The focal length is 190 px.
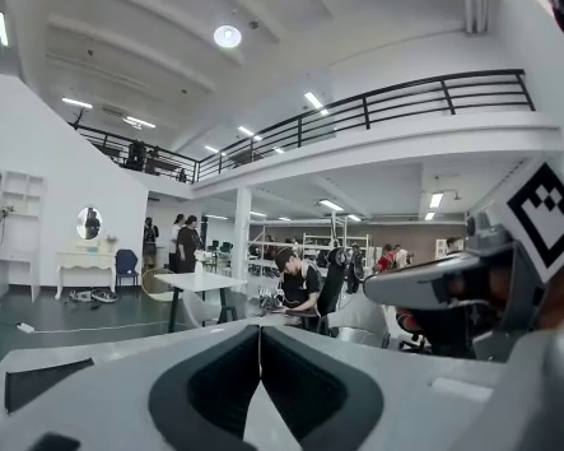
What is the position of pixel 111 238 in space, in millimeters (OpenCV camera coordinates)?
(-2993, 220, 2614)

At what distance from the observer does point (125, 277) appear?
265.4 cm

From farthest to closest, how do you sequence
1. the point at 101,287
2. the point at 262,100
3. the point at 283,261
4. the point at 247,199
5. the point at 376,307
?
1. the point at 262,100
2. the point at 247,199
3. the point at 101,287
4. the point at 283,261
5. the point at 376,307

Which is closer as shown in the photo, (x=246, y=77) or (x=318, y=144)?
(x=318, y=144)

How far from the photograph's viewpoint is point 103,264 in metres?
2.359

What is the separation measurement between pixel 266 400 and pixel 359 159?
116.23 inches

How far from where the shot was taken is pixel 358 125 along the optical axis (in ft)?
9.438

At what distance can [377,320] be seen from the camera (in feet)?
4.146

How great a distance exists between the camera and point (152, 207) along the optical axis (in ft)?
16.373

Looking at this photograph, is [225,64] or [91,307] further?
[225,64]

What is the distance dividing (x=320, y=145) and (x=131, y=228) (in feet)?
12.226

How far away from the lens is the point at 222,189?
15.246 feet

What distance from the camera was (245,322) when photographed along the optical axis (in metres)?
0.927

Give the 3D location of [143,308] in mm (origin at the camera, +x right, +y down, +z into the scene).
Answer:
(-2077, 1274, 2308)

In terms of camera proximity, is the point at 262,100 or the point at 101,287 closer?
the point at 101,287

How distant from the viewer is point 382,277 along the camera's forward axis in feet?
0.535

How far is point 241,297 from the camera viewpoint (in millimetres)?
3789

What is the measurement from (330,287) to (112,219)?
368.9 cm

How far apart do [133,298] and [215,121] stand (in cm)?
613.5

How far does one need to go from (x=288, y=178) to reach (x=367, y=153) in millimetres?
1474

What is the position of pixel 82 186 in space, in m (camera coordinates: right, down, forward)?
(-3.345, -0.704, 2.215)

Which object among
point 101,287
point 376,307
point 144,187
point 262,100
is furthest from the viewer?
point 262,100

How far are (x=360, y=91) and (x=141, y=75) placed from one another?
6163mm
